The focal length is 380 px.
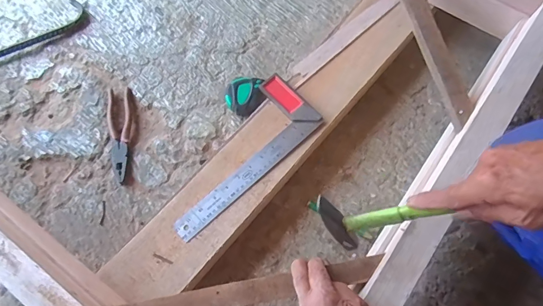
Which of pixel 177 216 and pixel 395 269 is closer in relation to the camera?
pixel 395 269

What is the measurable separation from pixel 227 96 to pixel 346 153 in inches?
9.61

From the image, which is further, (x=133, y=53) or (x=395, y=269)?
(x=133, y=53)

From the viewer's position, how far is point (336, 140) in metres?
0.705

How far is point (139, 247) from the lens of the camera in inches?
23.29

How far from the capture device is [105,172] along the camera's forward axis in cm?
69.7

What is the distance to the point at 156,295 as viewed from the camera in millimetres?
569

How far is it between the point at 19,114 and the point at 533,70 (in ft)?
2.950

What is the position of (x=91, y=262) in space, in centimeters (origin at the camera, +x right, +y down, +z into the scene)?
(-30.3, 18.4, 64.2)

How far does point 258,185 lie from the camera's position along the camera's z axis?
24.46 inches

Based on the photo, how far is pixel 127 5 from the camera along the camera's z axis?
821 mm

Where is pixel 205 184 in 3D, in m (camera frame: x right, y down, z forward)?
(-0.107, 0.051, 0.622)

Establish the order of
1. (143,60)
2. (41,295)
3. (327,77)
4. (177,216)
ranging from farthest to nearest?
(143,60) > (327,77) > (177,216) > (41,295)

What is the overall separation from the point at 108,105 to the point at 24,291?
1.258ft

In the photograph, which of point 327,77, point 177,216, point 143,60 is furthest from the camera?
point 143,60

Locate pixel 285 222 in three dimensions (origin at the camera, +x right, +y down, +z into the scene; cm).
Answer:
(2.4, 12.0, 65.8)

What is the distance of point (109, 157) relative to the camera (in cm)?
70.4

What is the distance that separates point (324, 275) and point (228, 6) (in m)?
0.599

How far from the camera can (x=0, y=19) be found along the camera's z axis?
0.824m

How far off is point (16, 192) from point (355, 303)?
2.047 feet

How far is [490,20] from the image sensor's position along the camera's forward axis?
674 millimetres

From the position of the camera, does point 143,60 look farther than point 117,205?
Yes

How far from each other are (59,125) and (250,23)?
16.90 inches
